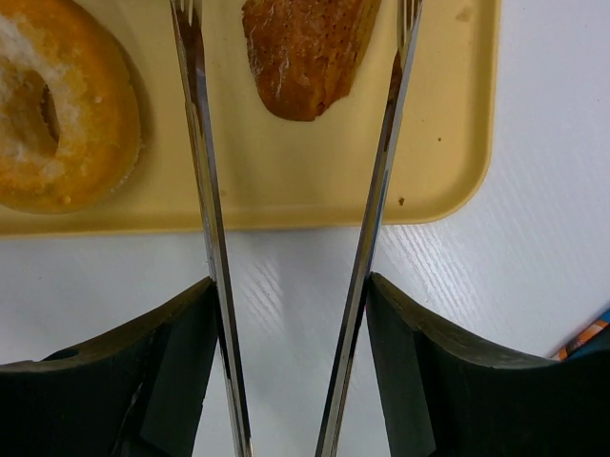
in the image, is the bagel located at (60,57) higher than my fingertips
yes

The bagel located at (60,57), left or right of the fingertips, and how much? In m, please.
left by 0.095 m

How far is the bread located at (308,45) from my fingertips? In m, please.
0.098 m

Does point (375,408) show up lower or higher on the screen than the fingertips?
lower

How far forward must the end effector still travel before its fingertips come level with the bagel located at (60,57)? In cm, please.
7.1 cm

